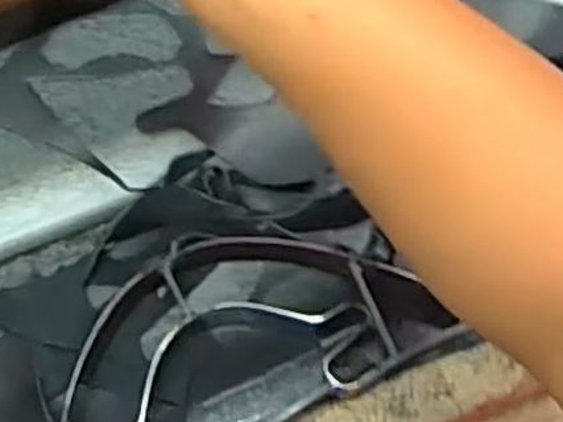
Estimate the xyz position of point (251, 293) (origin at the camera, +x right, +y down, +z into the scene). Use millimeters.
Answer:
(-18, 48, 520)

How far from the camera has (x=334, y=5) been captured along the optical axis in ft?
0.973

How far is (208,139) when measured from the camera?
507 mm

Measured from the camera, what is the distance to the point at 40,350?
499 mm

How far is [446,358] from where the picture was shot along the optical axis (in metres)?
0.511

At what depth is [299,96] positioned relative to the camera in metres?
0.311

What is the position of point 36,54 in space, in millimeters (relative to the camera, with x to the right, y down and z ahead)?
(-137, -85, 510)

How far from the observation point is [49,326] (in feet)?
1.645

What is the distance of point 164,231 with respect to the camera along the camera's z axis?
1.675 feet

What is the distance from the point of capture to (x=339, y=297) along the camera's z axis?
0.510m

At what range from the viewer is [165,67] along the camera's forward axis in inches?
20.21
